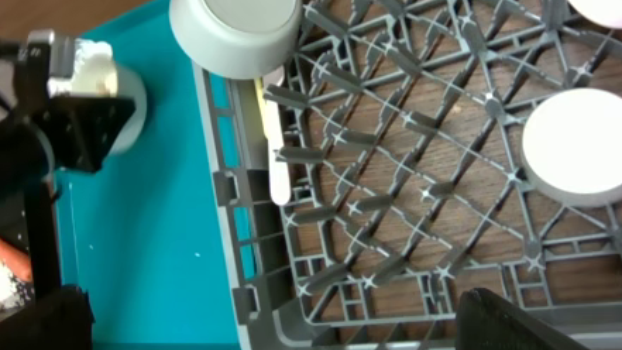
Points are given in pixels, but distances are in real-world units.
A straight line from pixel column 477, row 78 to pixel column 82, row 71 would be 387 mm long.
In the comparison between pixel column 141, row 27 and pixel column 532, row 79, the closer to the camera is pixel column 532, row 79.
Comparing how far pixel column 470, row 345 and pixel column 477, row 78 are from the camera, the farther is pixel column 477, row 78.
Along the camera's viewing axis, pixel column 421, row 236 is 401 mm out.
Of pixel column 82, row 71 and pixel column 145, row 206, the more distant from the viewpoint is pixel column 145, row 206.
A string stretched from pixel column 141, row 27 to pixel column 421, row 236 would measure 407 mm.
